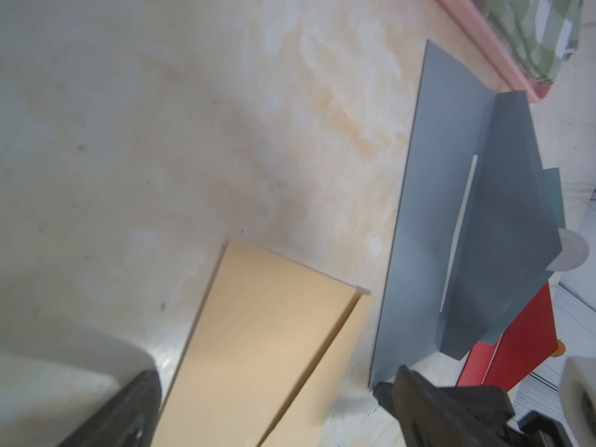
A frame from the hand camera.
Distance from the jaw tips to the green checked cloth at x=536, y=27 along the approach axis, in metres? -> about 0.162 metres
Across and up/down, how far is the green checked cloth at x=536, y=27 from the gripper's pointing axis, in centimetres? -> right: 19.0 centimetres / up: 13.4 centimetres
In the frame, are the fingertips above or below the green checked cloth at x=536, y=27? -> below
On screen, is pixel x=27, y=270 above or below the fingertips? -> above
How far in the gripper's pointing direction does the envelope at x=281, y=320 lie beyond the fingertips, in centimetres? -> about 3.1 centimetres
